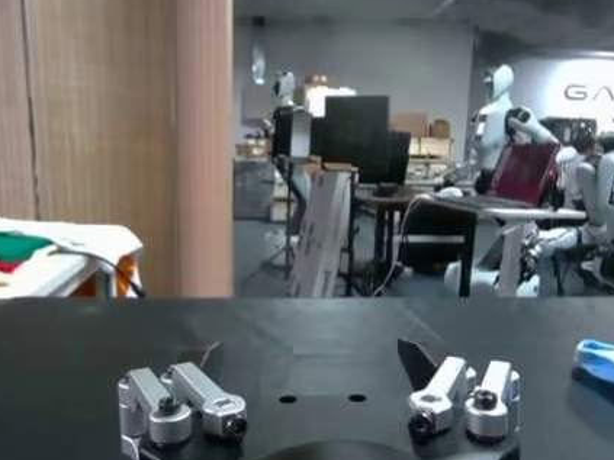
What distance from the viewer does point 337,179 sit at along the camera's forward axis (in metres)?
2.552

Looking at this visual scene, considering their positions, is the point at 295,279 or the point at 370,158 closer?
the point at 370,158

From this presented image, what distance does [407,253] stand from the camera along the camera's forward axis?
13.919 feet

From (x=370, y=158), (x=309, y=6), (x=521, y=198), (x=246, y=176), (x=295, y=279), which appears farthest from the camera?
(x=309, y=6)

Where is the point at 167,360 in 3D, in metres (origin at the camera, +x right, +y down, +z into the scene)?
(-0.131, 0.123, 0.442)

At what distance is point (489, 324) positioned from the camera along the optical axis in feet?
1.852

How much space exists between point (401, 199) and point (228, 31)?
1.256 meters

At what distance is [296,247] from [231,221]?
194.5 cm

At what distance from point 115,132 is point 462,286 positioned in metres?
1.867

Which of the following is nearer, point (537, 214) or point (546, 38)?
point (537, 214)

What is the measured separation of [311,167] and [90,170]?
1.628 meters

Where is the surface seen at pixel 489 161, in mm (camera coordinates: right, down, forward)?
(1137, -424, 3004)

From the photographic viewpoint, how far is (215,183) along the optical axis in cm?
157.5

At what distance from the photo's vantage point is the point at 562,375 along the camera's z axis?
44.4 cm

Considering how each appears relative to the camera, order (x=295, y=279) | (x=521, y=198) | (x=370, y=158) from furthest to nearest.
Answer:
(x=295, y=279) → (x=370, y=158) → (x=521, y=198)

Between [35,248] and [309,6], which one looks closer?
[35,248]

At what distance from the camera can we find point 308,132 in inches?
124.57

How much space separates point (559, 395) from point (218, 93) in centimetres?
131.5

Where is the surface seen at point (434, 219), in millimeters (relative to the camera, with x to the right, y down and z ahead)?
(1095, -86, 4137)

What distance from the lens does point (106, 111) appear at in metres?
1.700

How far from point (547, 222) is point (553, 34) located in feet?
18.590

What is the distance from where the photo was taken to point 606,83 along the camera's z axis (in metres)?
6.655

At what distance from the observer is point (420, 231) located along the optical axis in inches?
165.17
